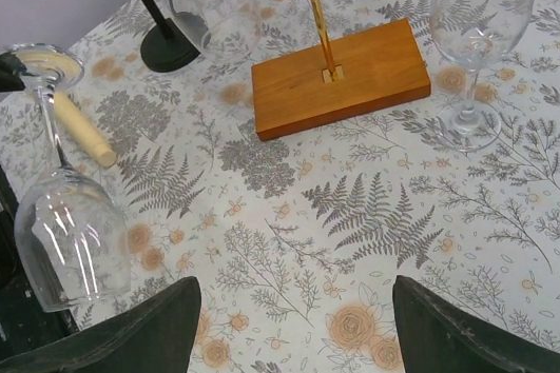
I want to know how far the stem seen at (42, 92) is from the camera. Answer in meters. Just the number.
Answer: 0.334
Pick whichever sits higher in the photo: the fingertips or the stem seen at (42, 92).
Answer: the stem seen at (42, 92)
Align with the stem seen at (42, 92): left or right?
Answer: left
